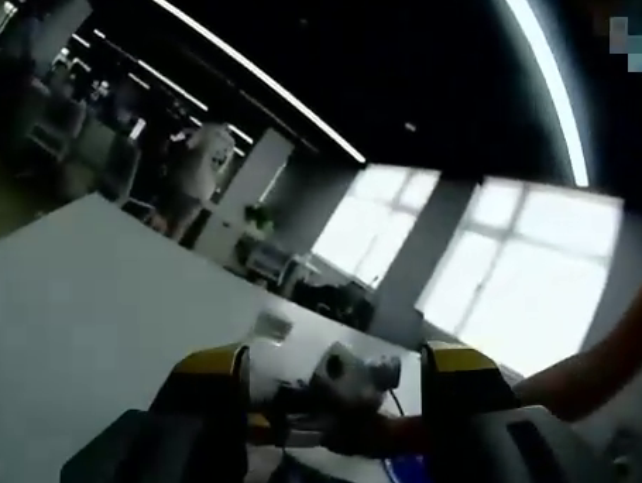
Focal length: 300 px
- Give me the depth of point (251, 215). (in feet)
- 12.3 ft
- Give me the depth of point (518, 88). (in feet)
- 6.3 ft
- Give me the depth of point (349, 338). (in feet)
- 3.8 ft
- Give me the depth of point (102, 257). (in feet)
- 1.5 ft
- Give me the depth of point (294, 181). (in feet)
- 19.7 ft
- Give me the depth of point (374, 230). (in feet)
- 13.4 ft
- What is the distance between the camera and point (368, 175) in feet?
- 15.6 ft
